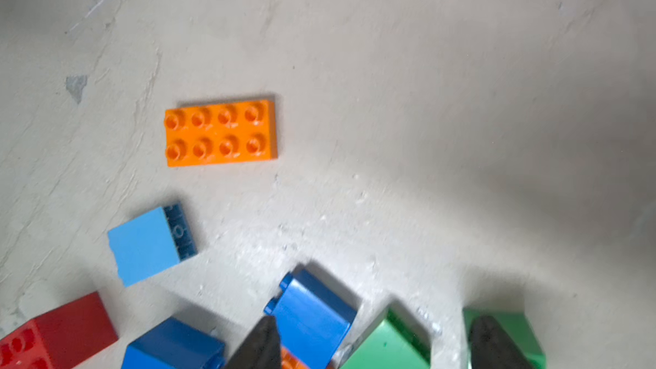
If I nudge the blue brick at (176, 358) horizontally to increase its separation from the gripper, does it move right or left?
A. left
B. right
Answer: A
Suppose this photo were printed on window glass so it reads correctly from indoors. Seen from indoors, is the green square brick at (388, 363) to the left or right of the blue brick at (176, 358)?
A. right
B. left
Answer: A
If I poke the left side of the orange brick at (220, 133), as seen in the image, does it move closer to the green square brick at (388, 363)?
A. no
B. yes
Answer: B
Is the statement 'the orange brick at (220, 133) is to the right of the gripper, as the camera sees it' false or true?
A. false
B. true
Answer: A
